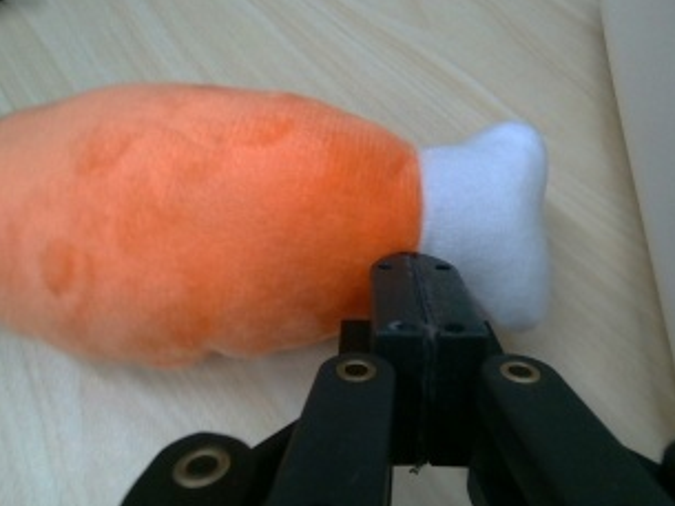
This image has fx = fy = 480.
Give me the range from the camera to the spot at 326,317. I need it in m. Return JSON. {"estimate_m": 0.096}
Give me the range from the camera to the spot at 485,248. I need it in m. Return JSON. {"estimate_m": 0.112}
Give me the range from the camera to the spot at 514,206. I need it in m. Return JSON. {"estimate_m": 0.119}
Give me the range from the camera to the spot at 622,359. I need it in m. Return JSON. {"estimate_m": 0.126}
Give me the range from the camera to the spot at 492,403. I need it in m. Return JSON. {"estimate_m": 0.064}
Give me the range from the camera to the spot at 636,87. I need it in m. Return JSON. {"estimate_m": 0.159}
